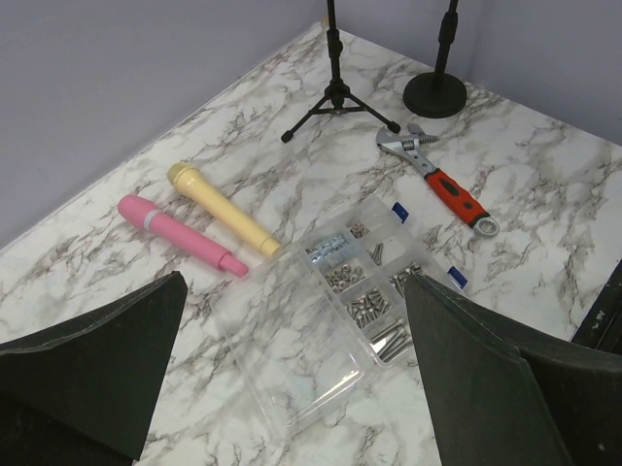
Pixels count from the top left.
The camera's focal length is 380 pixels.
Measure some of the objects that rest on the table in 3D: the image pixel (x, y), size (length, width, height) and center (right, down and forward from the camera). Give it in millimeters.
1. red adjustable wrench: [455, 197]; [243, 83, 15]; [201, -93, 584] mm
2. pink microphone: [141, 213]; [225, 39, 43]; [-187, 8, 554] mm
3. yellow microphone: [184, 177]; [218, 40, 46]; [-131, -33, 571] mm

